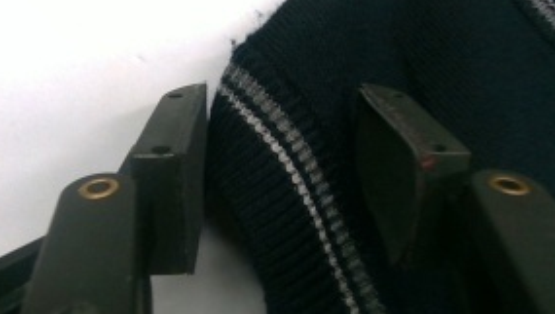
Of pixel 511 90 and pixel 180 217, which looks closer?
pixel 180 217

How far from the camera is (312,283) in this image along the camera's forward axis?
3.63 inches

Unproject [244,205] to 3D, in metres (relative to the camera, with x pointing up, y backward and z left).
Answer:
(-0.011, -0.097, 0.008)

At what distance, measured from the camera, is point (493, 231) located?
0.07 m

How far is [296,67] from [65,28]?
68 mm

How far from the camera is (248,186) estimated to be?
98mm

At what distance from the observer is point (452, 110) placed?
4.70 inches

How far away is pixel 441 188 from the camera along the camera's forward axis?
0.258 ft

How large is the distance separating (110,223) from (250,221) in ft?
0.13

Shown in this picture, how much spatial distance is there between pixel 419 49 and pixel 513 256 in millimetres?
79

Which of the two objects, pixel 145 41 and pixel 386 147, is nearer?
pixel 386 147

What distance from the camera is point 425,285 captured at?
0.10 m

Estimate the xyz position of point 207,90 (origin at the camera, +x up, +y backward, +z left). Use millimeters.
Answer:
(17, -106, 18)

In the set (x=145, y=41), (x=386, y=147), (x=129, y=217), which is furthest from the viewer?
(x=145, y=41)

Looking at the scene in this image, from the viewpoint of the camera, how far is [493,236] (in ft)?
0.21

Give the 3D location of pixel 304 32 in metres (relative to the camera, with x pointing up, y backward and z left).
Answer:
(0.033, -0.110, -0.007)

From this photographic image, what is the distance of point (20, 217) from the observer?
9.8 centimetres

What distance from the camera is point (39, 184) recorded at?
0.331ft

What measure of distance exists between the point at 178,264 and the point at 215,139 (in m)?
0.03

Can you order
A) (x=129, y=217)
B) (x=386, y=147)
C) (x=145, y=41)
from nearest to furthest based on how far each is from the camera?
(x=129, y=217), (x=386, y=147), (x=145, y=41)

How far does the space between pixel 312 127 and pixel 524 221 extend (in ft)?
0.16

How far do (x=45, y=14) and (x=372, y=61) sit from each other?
94 millimetres

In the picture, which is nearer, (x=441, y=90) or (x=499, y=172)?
(x=499, y=172)
